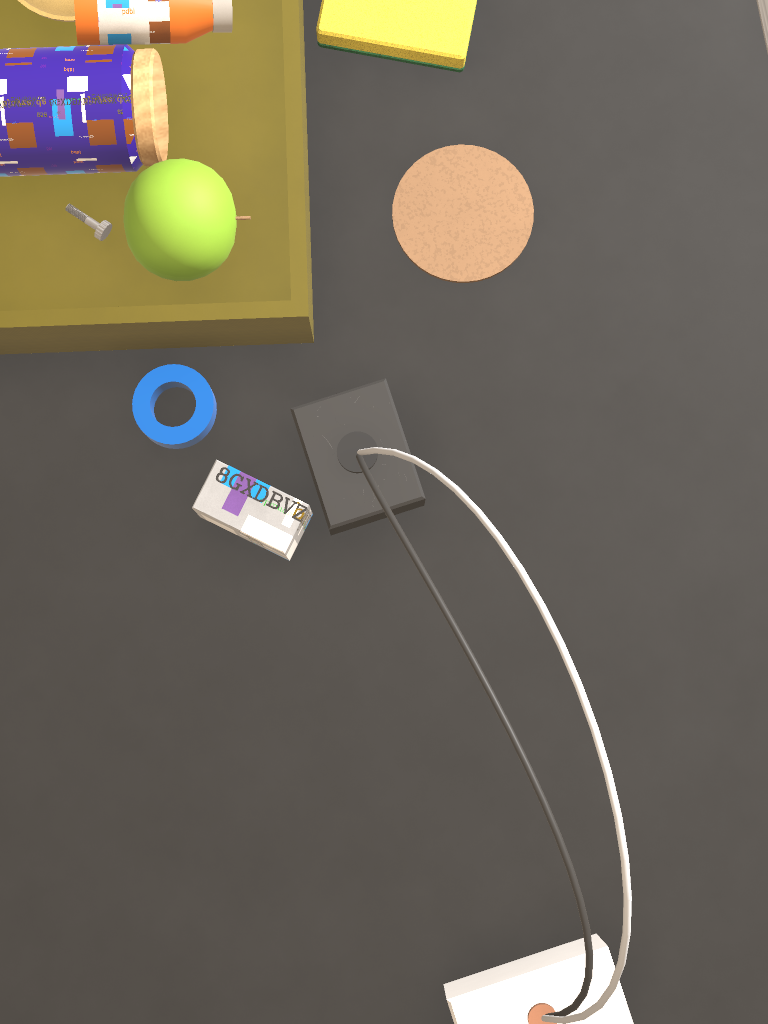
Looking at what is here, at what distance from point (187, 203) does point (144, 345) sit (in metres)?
0.114

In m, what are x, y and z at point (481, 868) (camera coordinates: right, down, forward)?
(0.066, 0.242, 1.061)

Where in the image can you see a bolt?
[97,226]

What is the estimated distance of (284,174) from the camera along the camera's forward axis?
1.120m

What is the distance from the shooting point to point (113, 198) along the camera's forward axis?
111.8 centimetres

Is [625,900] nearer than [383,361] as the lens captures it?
Yes

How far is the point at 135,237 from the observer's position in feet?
3.437

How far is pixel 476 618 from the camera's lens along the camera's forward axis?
1.083 metres

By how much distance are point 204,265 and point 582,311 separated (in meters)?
0.269

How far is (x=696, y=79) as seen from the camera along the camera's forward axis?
3.711 feet

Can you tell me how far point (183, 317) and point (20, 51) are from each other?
0.216 m

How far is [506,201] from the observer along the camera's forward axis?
1116 mm

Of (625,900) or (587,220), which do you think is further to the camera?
(587,220)

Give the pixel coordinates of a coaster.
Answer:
(462, 213)

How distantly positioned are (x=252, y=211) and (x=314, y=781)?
0.405 m

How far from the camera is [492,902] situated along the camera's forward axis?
3.472 ft

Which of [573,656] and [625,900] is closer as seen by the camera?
[625,900]

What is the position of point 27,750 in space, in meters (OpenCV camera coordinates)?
(-0.245, 0.164, 1.072)

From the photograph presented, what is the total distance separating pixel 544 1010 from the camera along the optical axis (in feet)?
3.234
